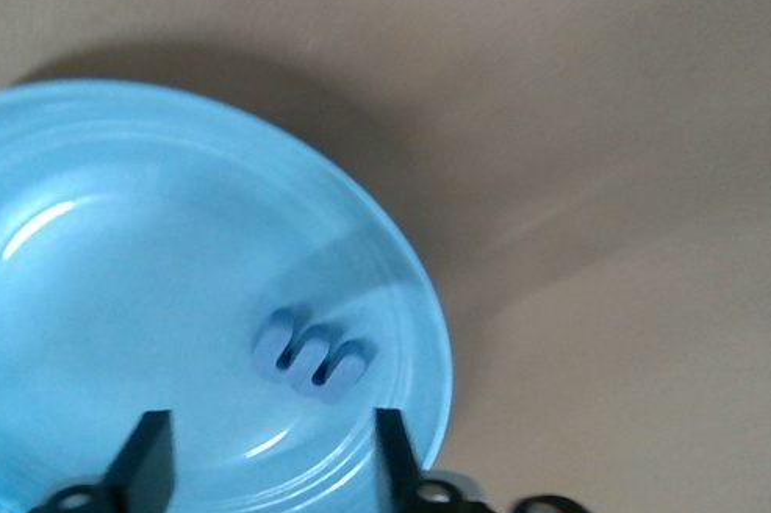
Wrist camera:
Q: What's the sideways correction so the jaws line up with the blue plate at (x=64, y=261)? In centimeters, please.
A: 6.9 cm left or so.
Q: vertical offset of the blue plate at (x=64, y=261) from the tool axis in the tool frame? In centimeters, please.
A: Shift 4.3 cm up.
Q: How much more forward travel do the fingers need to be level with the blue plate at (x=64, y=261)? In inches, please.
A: Roughly 1.3 in ahead of the tips.
